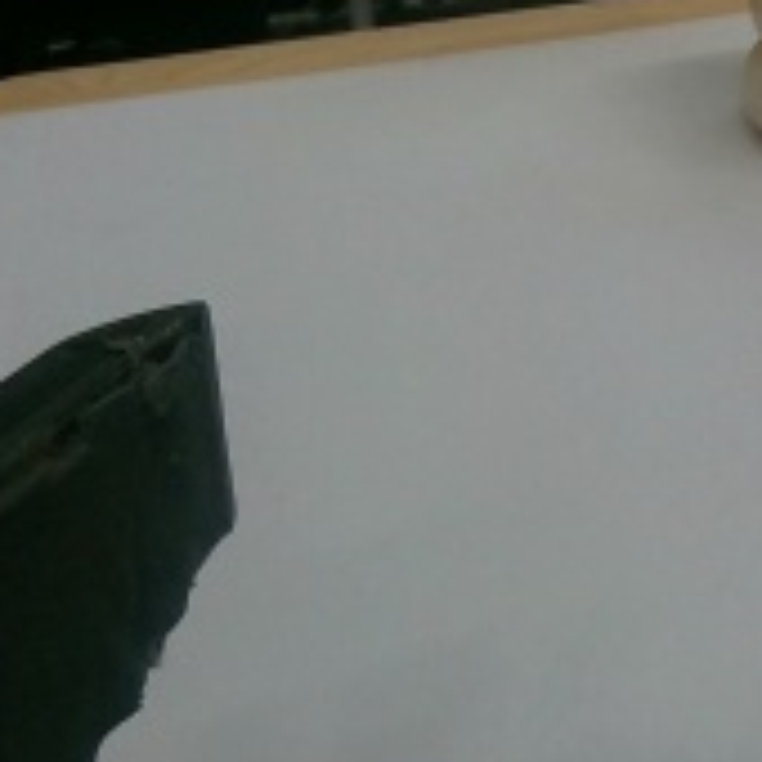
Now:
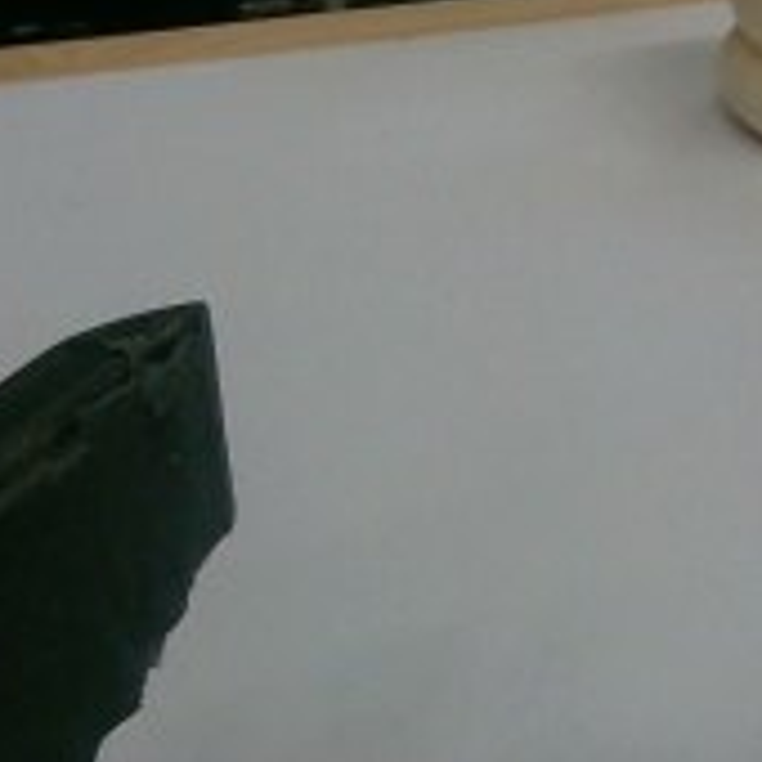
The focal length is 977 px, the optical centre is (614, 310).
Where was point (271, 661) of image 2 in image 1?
[313, 675]
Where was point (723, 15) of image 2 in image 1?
[747, 30]
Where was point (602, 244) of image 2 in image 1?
[630, 260]
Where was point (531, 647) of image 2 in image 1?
[564, 661]
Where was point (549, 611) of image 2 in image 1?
[581, 626]
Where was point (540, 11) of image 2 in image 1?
[565, 26]
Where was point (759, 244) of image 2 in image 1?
out of view
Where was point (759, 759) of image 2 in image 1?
out of view
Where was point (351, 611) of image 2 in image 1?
[390, 626]
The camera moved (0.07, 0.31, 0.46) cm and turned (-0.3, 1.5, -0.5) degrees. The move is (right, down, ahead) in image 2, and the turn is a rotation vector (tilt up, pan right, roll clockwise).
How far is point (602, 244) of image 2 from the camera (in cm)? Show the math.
Match in image 1: (630, 260)
Lens distortion: small
With the camera's turn undone = (630, 260) rotated by (0.3, -1.5, 0.5) degrees = (605, 255)
Shift in y = 255 - 244 = 11 px
Pixels from centre = 255 - 310 = -55 px
Depth = (focal length · move down - pixels from centre · move ahead) / shift = (977 · 0.31 - (-55) · 0.46) / 11 = (302.87 - (-25.3)) / 11 = 328.17 / 11 = 29.8 cm
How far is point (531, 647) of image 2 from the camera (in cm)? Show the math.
Match in image 1: (564, 661)
Lens distortion: small
With the camera's turn undone = (564, 661) rotated by (0.3, -1.5, 0.5) degrees = (535, 655)
Shift in y = 655 - 647 = 8 px, too small to triangulate
Depth by eye ≈ 19.0 cm
